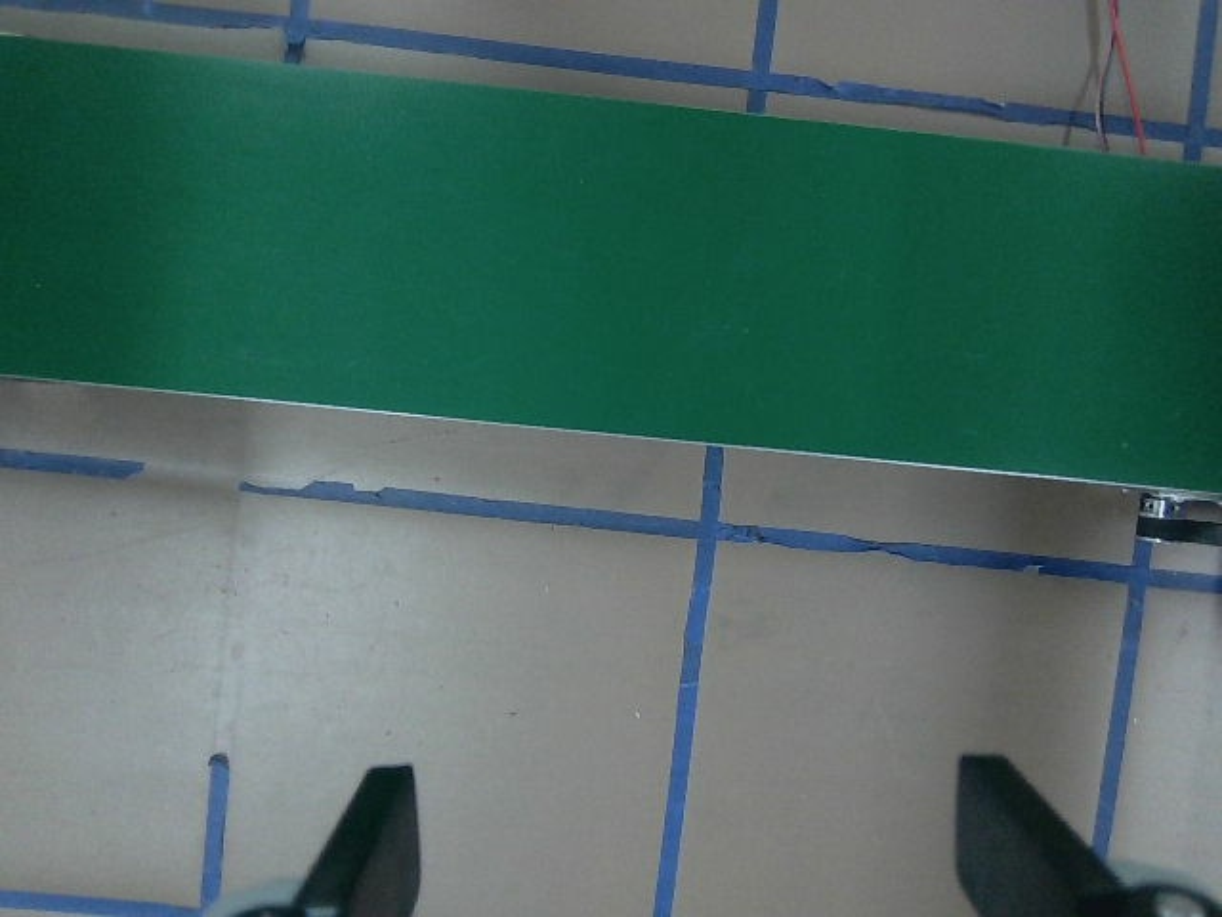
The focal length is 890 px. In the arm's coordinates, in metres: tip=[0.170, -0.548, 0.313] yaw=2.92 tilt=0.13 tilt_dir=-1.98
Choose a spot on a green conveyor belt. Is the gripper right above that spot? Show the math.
Green conveyor belt: pixel (575, 230)
Going straight down, the gripper lands at: (626, 575)
Error right in the picture ≈ -0.022 m
Error up in the picture ≈ 0.166 m
Picture right, in the arm's axes = (cos(yaw), sin(yaw)) = (cos(2.92), sin(2.92)) = (-0.976, 0.220)
Picture up, in the arm's axes = (-sin(yaw), cos(yaw)) = (-0.220, -0.976)
Move = error right × picture right + error up × picture up = -0.022 × (-0.976, 0.220) + 0.166 × (-0.220, -0.976) = (-0.015, -0.167) m
Target = tip + move = (0.170, -0.548) + (-0.015, -0.167) = (0.155, -0.715) m
Distance to move = √((-0.015)² + (-0.167)²) = 0.168 m
Lined up (within 0.02 m)? 0.168 ≥ 0.02, so no
